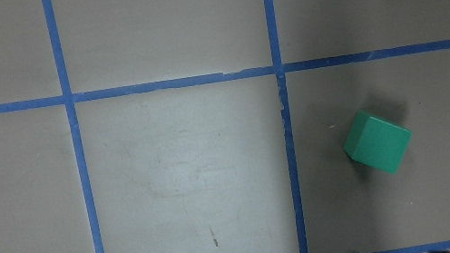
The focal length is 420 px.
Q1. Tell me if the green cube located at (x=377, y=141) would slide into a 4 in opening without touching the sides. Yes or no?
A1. Yes.

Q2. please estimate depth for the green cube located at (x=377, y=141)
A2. Roughly 44.2 cm from the viewpoint.

